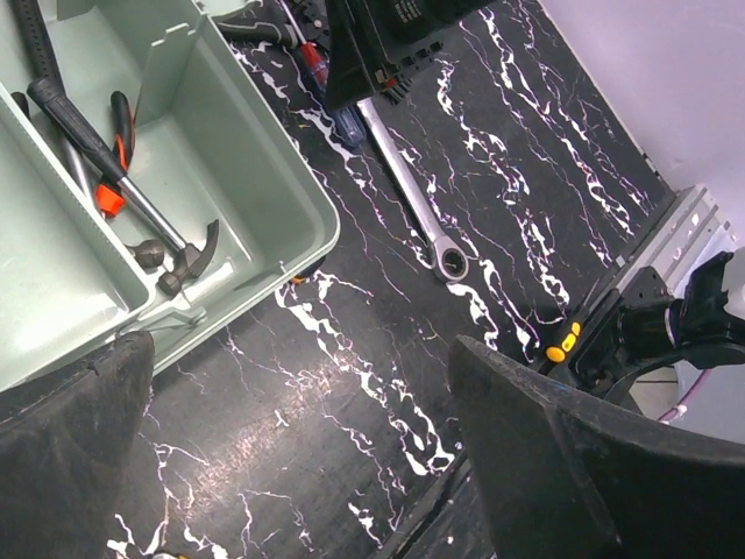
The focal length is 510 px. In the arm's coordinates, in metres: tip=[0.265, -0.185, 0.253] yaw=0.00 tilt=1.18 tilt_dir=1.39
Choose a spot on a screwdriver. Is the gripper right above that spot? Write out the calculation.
Screwdriver: at (350, 131)
Where the gripper would land: (166, 389)
Gap right in the image ≈ 0.149 m
Gap up in the image ≈ 0.240 m
Image right, in the arm's axes = (cos(yaw), sin(yaw)) = (cos(0.00), sin(0.00)) = (1.000, 0.000)
Image up, in the arm's axes = (-sin(yaw), cos(yaw)) = (0.000, 1.000)
Move = gap right × image right + gap up × image up = 0.149 × (1.000, 0.000) + 0.240 × (0.000, 1.000) = (0.149, 0.240) m
Target = tip + move = (0.265, -0.185) + (0.149, 0.240) = (0.414, 0.055) m
Length of the move = √(0.149² + 0.240²) = 0.282 m
Lined up (within 0.02 m)? 0.282 ≥ 0.02, so no
